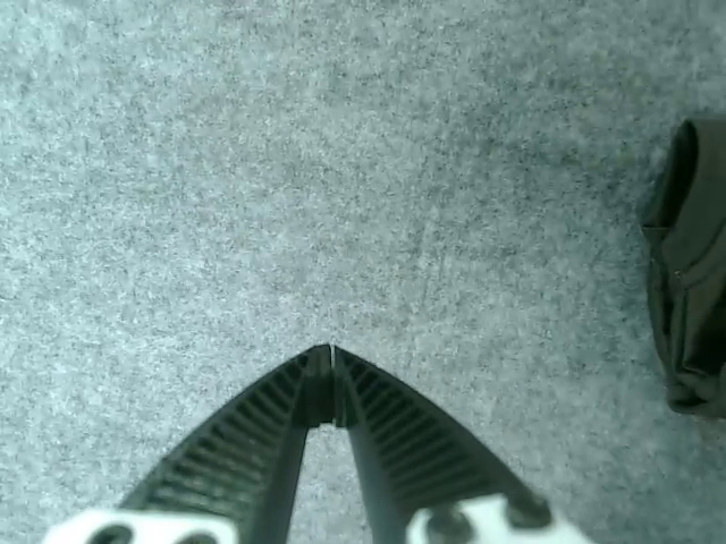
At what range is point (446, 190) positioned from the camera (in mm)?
242

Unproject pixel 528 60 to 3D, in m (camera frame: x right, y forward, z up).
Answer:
(0.075, 0.230, 0.095)

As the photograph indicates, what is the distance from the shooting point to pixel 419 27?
0.767 ft

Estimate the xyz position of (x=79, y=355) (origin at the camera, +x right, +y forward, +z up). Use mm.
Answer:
(-149, 273, -44)

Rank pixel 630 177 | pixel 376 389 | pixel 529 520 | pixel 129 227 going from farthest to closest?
pixel 129 227 → pixel 630 177 → pixel 376 389 → pixel 529 520

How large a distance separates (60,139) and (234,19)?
107 mm

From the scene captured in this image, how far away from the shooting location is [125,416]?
0.902 feet

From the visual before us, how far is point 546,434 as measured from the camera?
25.1 centimetres

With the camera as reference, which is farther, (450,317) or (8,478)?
(8,478)

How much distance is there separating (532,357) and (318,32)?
0.184m

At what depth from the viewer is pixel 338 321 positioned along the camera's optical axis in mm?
255

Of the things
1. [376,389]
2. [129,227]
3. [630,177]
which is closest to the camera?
[376,389]

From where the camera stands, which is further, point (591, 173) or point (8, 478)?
point (8, 478)

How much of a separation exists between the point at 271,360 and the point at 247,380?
0.017 meters

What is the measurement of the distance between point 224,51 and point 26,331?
7.10 inches

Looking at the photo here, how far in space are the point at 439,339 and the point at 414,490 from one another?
0.559ft

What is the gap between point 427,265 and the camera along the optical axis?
0.812 feet

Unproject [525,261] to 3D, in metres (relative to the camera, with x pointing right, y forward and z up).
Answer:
(0.078, 0.242, 0.006)

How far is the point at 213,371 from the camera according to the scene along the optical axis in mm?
266

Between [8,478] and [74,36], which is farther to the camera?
[8,478]

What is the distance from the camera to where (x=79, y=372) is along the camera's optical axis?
0.274m

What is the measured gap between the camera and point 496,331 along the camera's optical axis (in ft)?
0.814

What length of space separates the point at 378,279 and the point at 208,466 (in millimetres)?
168
